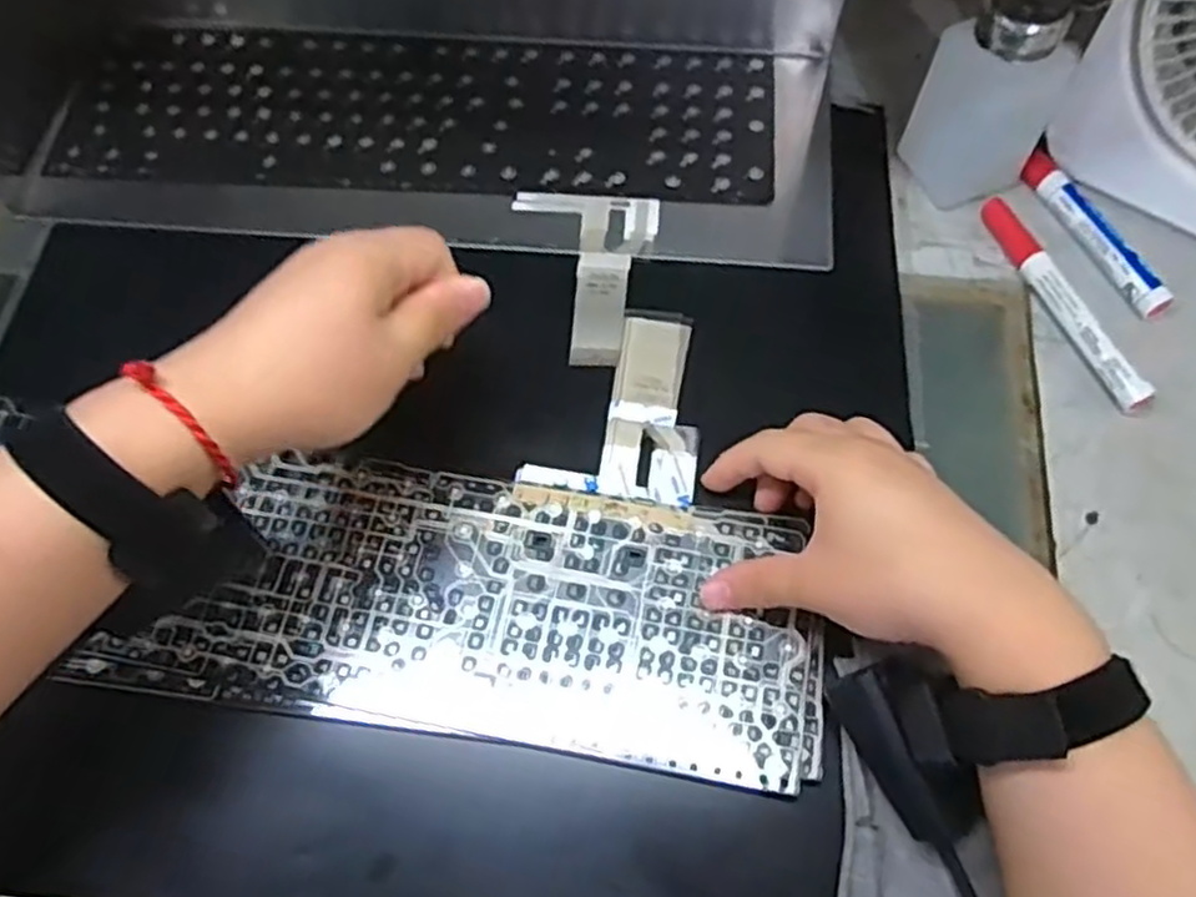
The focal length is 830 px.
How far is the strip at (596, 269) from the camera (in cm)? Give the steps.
Endpoints: (585, 196), (585, 367)
Real size ≈ 9.3 cm
Size in pixels = 367 − 196 = 171 px
Depth = focal length × real size / size in pixels = 830 × 9.3 / 171 = 45.1 cm
